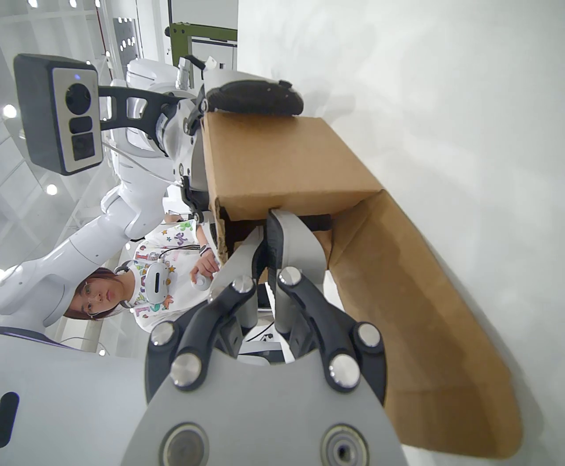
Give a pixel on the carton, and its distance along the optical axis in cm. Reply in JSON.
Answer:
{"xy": [282, 168], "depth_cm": 10.8}

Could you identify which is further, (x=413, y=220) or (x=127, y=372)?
(x=127, y=372)

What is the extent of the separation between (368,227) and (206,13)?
1454 millimetres

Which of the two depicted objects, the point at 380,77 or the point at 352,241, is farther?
the point at 352,241

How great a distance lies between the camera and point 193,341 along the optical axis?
61 mm

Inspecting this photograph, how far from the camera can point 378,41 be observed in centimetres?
9.5

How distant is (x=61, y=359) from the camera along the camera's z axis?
307 millimetres

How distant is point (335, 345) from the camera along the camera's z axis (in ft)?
0.202

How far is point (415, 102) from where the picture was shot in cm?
8.2

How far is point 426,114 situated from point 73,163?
19.6cm

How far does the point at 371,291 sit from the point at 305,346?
6.0cm

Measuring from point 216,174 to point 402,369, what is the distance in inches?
5.20

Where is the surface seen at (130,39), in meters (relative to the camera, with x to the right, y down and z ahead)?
(-3.520, -4.305, 4.592)

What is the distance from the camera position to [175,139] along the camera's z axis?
7.21 inches

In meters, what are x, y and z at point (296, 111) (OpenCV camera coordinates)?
(0.013, -0.076, 0.144)

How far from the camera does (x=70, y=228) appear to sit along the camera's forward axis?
4.151 m

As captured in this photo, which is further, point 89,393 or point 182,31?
point 182,31

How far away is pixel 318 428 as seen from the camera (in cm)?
4.4
